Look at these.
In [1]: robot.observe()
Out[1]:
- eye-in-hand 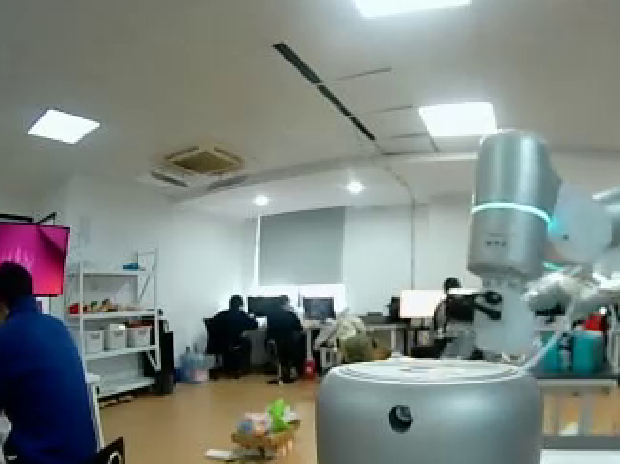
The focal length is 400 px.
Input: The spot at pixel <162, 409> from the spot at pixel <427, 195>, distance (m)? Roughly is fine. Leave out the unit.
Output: 4.1
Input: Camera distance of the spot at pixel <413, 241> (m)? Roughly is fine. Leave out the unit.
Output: 5.2
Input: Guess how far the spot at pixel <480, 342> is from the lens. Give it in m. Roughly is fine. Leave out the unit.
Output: 0.4
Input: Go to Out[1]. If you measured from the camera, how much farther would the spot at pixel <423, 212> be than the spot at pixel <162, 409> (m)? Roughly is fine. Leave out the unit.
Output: 1.5
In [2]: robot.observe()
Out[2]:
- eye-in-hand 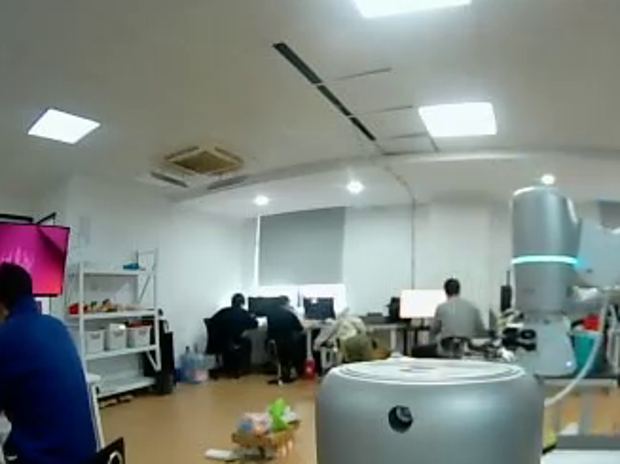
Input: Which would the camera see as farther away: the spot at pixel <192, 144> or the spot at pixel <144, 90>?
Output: spot at pixel <192, 144>
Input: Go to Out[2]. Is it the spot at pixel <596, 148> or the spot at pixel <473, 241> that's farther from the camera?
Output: spot at pixel <473, 241>
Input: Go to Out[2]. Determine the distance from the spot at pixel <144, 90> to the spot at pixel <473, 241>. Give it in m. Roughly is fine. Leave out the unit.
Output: 4.2
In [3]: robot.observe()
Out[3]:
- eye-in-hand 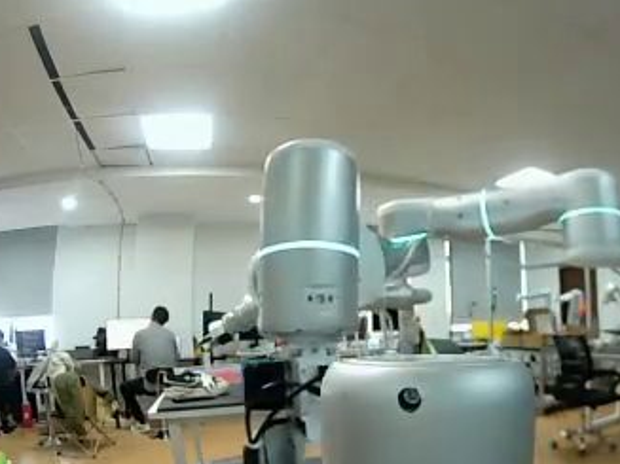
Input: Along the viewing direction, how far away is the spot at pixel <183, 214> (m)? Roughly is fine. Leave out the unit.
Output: 5.1
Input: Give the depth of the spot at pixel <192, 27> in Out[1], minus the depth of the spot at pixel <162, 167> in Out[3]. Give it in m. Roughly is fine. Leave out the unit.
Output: -1.8
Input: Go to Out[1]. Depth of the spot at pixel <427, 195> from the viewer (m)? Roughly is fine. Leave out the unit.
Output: 5.2
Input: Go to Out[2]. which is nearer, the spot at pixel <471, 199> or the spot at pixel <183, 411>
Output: spot at pixel <183, 411>
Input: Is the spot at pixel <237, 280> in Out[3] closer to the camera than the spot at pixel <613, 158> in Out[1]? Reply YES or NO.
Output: NO
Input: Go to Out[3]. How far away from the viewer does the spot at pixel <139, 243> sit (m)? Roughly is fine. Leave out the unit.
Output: 4.9
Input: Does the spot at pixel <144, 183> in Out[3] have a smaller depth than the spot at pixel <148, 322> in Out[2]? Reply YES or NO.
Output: YES
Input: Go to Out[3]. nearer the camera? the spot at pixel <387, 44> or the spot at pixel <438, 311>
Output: spot at pixel <387, 44>
